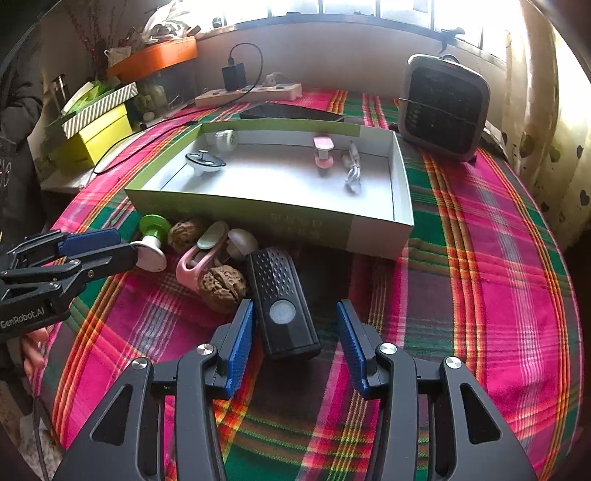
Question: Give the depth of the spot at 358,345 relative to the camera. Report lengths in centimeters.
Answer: 8.2 centimeters

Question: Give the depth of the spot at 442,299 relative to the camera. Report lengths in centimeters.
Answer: 12.9 centimeters

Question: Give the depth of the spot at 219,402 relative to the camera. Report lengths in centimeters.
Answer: 10.0 centimeters

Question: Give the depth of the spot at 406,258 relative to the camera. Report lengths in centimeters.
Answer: 15.1 centimeters

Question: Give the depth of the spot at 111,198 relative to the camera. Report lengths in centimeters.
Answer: 23.5 centimeters

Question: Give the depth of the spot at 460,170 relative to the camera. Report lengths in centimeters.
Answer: 22.7 centimeters

